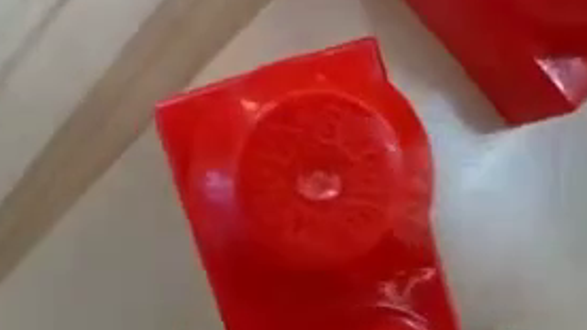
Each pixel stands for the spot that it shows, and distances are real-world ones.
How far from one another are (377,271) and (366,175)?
0.049 feet

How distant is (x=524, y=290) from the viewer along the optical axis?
10.6 centimetres

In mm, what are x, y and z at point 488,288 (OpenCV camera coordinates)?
(30, 19, 105)

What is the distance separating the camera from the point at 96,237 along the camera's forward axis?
0.100 meters

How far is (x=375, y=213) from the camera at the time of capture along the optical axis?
67 mm

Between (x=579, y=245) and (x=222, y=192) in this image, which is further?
(x=579, y=245)

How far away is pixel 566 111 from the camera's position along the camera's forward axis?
0.094 m

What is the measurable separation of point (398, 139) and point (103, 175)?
0.164ft

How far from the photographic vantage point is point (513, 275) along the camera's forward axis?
0.347 feet

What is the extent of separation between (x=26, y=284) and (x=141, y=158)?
0.025 meters

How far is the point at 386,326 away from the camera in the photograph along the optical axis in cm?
7.5

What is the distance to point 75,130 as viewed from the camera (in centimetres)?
10.0

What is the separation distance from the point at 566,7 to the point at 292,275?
4.5 cm

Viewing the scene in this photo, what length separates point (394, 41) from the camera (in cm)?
10.6

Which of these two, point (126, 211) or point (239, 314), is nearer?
point (239, 314)

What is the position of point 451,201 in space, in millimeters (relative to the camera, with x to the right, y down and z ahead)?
(24, 6, 105)

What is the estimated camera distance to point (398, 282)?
7.8 cm

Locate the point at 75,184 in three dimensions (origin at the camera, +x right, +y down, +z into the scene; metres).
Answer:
(-0.031, 0.003, 0.100)

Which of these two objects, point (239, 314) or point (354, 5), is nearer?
point (239, 314)

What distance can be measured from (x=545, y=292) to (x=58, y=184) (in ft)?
0.248
